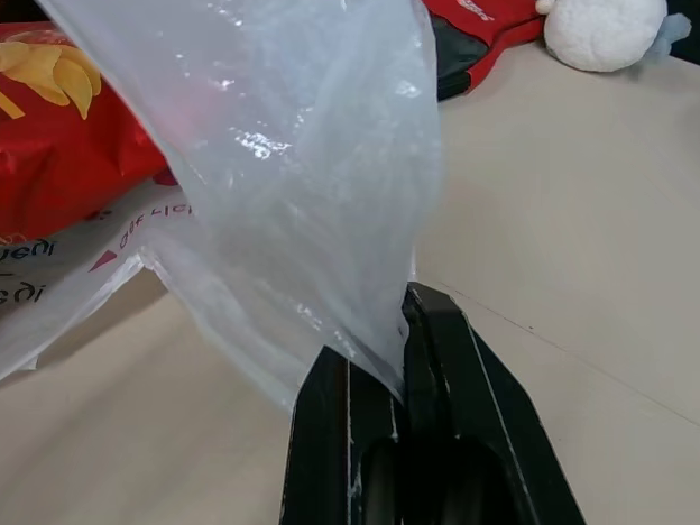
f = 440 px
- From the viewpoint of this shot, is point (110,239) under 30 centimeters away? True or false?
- true
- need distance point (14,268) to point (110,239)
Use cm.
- 4.3 centimeters
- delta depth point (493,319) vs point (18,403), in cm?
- 5.4 centimeters
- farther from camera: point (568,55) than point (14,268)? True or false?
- true
